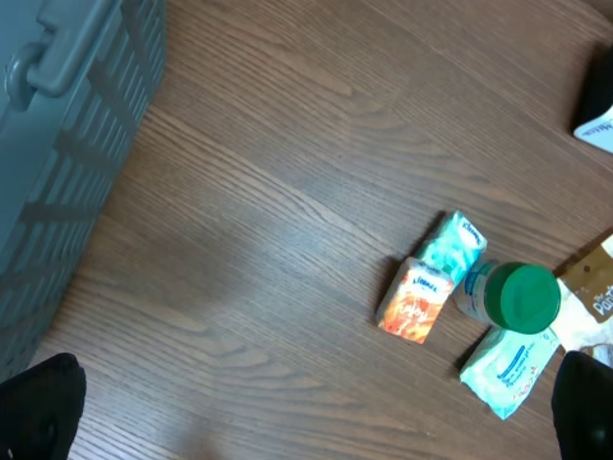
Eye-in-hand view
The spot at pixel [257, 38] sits 414 mm from the camera.
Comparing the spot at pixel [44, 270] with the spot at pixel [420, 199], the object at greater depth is the spot at pixel [420, 199].
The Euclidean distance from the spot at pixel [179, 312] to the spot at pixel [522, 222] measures 390 mm.
